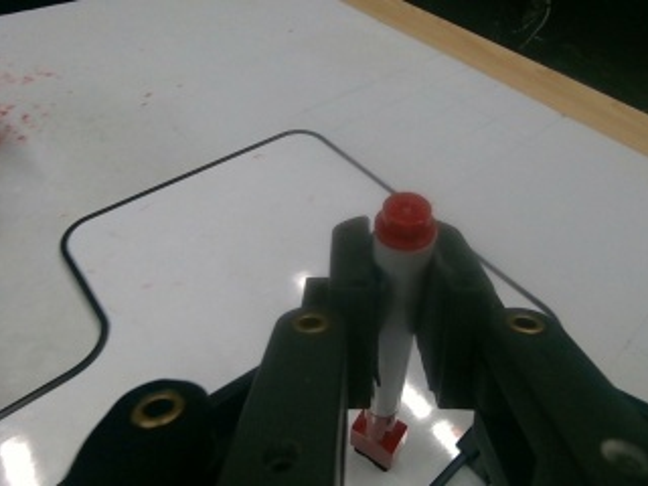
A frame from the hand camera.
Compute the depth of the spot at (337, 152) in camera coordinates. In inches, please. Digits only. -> 11
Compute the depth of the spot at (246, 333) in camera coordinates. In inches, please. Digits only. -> 8
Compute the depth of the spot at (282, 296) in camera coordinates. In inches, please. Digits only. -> 8
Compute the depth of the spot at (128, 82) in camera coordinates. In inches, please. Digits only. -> 13
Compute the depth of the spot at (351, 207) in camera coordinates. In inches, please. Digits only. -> 10
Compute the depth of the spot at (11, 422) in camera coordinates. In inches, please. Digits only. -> 7
